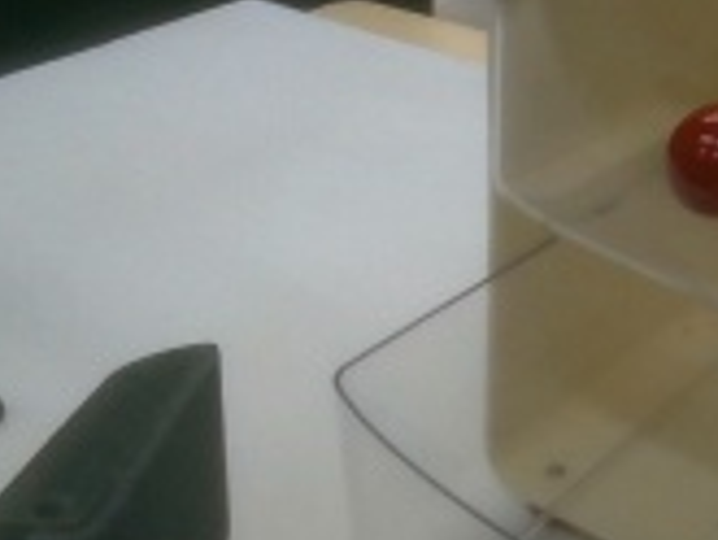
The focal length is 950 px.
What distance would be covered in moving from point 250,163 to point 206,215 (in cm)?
5.3

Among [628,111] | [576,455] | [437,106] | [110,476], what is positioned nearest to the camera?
[110,476]

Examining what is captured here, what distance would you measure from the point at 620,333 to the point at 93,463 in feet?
0.739

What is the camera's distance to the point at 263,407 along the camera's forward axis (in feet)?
1.027

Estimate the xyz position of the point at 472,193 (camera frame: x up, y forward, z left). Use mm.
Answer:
(34, 434, -52)

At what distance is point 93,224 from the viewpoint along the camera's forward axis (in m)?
0.426

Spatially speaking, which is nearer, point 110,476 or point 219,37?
point 110,476

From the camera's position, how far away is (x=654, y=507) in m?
0.242

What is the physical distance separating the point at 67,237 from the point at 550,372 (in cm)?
24.3

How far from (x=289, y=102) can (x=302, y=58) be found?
2.68 inches

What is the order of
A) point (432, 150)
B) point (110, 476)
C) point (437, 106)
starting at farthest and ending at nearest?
point (437, 106) → point (432, 150) → point (110, 476)

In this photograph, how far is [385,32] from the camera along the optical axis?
0.692m

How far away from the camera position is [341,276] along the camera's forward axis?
0.380 m

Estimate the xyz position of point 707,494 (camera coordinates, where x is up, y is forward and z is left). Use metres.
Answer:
(-0.060, 0.245, -0.094)

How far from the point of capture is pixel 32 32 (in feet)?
2.510

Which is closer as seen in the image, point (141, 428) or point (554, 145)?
point (141, 428)

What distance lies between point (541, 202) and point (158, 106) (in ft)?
1.229

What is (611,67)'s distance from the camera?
165 mm

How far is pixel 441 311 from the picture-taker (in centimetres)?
21.1

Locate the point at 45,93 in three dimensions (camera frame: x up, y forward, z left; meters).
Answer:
(0.098, 0.553, 0.175)

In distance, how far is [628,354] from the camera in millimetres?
286

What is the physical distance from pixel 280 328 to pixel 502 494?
11.4cm

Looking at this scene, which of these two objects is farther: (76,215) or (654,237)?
(76,215)
